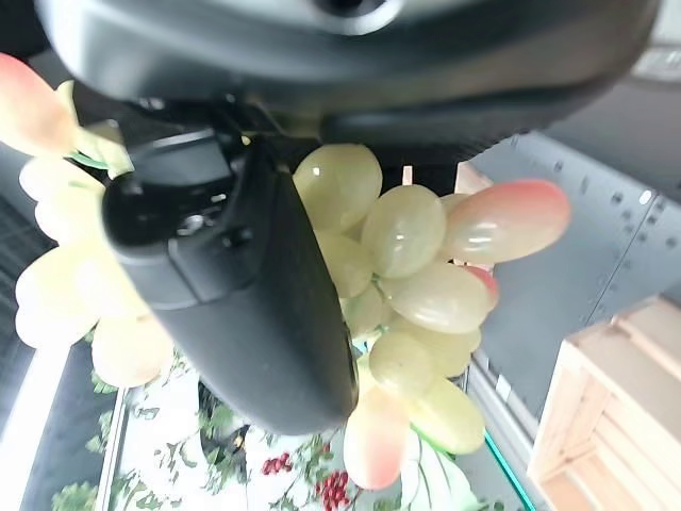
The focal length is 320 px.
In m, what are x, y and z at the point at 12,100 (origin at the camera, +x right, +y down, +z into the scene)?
(-0.084, -0.042, 0.080)

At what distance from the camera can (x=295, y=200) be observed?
2.46 inches

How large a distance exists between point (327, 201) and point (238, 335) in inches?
1.65

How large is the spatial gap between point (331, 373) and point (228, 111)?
0.063 meters

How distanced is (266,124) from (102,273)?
0.054 metres

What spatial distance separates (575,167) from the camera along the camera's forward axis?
0.401m

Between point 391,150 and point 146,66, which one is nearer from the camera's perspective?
point 146,66

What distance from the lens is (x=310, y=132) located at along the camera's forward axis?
2.51 inches

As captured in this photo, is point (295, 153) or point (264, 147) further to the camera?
point (295, 153)

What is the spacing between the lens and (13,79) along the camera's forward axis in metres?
0.081

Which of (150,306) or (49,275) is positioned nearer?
(150,306)

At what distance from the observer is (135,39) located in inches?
1.68

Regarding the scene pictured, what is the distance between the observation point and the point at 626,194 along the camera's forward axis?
0.352 meters

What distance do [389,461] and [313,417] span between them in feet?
0.129

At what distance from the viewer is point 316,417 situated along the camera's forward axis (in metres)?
0.083

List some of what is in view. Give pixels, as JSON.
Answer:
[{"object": "grapes", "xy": [409, 267]}]

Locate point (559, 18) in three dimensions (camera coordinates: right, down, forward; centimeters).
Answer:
(3.0, -3.4, 4.3)

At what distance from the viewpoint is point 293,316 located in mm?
64
